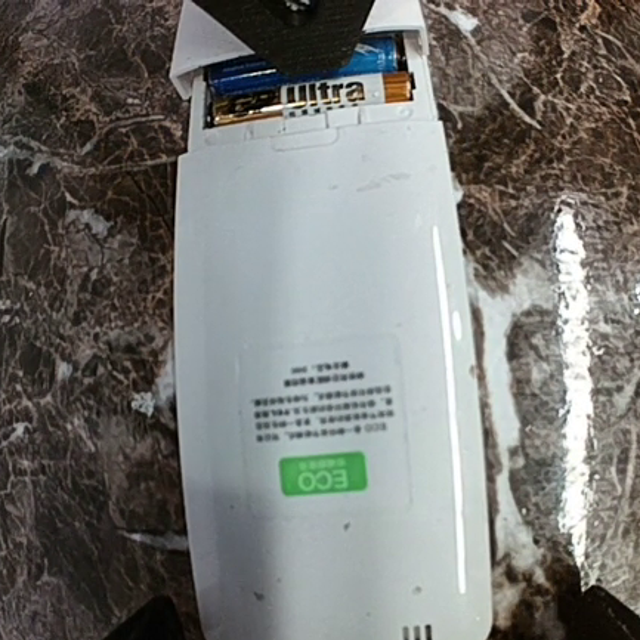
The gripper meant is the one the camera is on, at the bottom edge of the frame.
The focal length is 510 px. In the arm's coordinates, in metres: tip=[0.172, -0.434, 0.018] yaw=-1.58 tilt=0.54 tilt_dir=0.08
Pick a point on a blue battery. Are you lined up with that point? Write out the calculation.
Blue battery: at (247, 74)
Where the gripper would land: (379, 625)
Gap right in the picture ~ -0.025 m
Gap up in the picture ~ 0.115 m
Picture right, in the arm's axes = (cos(yaw), sin(yaw)) = (cos(-1.58), sin(-1.58)) = (-0.009, -1.000)
Picture up, in the arm's axes = (-sin(yaw), cos(yaw)) = (1.000, -0.009)
Move = gap right * picture right + gap up * picture up = -0.025 * (-0.009, -1.000) + 0.115 * (1.000, -0.009) = (0.115, 0.024) m
Target = tip + move = (0.172, -0.434) + (0.115, 0.024) = (0.287, -0.410) m
Length of the move = sqrt(0.115**2 + 0.024**2) = 0.117 m
Lined up (within 0.02 m)? 0.117 >= 0.02, so no
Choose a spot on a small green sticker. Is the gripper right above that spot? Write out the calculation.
Small green sticker: at (325, 473)
Where the gripper would land: (379, 625)
Gap right in the picture ~ -0.007 m
Gap up in the picture ~ 0.033 m
Picture right, in the arm's axes = (cos(yaw), sin(yaw)) = (cos(-1.58), sin(-1.58)) = (-0.009, -1.000)
Picture up, in the arm's axes = (-sin(yaw), cos(yaw)) = (1.000, -0.009)
Move = gap right * picture right + gap up * picture up = -0.007 * (-0.009, -1.000) + 0.033 * (1.000, -0.009) = (0.033, 0.007) m
Target = tip + move = (0.172, -0.434) + (0.033, 0.007) = (0.205, -0.427) m
Length of the move = sqrt(0.033**2 + 0.007**2) = 0.034 m
Lined up (within 0.02 m)? 0.034 >= 0.02, so no
